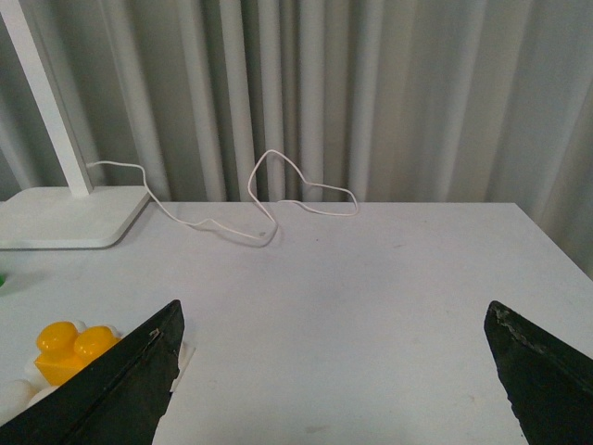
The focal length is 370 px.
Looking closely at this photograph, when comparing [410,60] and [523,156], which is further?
[523,156]

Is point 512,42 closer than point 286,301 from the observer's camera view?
No

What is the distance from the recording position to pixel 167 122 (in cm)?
59.4

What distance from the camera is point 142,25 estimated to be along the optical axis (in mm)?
516

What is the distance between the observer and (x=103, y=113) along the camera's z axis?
591 mm

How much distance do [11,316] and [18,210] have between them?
0.232 m

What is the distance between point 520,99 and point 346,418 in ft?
1.701

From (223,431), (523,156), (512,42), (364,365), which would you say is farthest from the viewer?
(523,156)

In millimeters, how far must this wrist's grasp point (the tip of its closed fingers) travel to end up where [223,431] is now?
230

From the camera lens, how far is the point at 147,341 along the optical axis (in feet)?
0.263

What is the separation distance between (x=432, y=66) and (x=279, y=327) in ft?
1.420

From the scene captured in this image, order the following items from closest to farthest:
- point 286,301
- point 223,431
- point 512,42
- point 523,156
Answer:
1. point 223,431
2. point 286,301
3. point 512,42
4. point 523,156

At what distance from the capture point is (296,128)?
573 millimetres

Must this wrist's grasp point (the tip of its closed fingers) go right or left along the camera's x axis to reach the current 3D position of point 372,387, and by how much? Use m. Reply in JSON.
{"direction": "right", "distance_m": 0.055}

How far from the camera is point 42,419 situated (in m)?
0.060

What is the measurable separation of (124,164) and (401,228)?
45.1cm

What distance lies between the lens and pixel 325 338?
0.353m

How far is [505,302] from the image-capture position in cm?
38.9

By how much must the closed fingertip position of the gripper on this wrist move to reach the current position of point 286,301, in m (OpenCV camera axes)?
(-0.019, 0.058, 0.298)

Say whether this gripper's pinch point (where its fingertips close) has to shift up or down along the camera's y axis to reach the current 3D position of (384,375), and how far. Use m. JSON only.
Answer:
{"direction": "down", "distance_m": 0.106}

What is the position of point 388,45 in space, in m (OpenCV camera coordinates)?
(0.128, -0.252, 0.510)

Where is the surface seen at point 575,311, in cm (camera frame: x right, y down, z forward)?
(28.7, 8.7, 37.6)

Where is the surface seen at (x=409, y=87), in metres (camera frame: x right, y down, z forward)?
(0.169, -0.210, 0.553)

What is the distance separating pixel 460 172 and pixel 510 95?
0.130 m

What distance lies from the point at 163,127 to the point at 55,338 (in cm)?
39.9

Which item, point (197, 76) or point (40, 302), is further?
point (197, 76)

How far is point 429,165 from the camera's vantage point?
0.603m
